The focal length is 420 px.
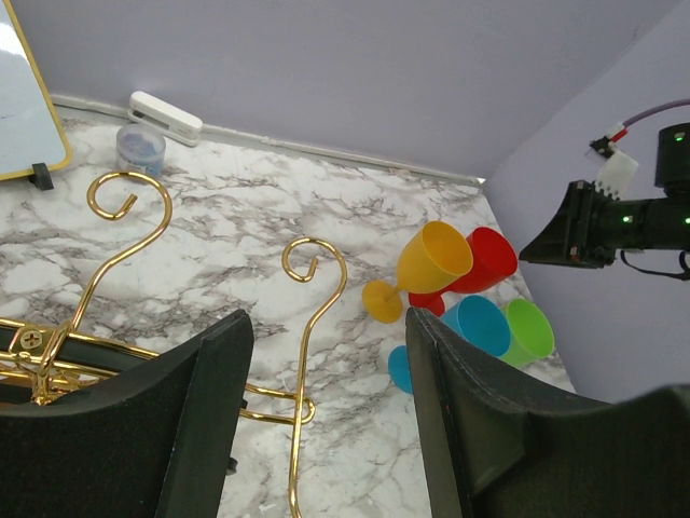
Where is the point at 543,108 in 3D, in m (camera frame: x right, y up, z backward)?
(0.401, 0.321, -0.863)

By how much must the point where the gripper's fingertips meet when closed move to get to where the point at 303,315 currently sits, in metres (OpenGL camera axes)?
(-0.056, -0.052, -0.441)

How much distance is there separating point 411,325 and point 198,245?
48.8cm

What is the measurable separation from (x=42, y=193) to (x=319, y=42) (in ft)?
1.381

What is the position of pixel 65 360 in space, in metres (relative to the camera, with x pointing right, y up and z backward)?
(-0.126, -0.043, -0.185)

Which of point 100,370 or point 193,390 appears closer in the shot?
point 193,390

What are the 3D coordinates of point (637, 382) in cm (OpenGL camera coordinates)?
(50.8, -20.7, -73.5)

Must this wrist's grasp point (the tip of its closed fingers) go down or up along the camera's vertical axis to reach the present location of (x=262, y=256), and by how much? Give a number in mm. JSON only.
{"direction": "up", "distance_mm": 31}

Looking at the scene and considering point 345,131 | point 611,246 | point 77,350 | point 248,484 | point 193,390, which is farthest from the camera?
point 345,131

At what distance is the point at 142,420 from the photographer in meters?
0.068

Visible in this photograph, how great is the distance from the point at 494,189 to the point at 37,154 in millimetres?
892

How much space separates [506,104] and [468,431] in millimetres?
871

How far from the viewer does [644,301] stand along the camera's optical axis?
730 mm

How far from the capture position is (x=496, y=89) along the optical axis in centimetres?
78.2

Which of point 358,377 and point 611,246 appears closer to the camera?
point 611,246

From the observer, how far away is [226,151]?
2.222ft

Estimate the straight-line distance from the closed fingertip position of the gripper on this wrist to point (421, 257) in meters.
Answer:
0.399

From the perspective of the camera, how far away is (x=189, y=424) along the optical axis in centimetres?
8.8

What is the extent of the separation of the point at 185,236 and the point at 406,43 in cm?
44.4

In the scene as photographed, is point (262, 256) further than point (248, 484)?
Yes

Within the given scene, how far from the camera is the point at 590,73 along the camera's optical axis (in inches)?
31.60

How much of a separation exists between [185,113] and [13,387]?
48.4 cm

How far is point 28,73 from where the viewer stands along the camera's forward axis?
0.481 m

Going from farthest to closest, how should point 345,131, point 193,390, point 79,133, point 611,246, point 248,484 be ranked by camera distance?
point 345,131 → point 79,133 → point 611,246 → point 248,484 → point 193,390

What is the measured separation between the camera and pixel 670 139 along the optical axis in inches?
16.81

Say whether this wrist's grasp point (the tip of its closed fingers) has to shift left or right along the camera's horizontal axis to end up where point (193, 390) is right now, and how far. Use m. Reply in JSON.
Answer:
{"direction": "left", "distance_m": 0.026}

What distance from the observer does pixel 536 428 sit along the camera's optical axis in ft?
0.161
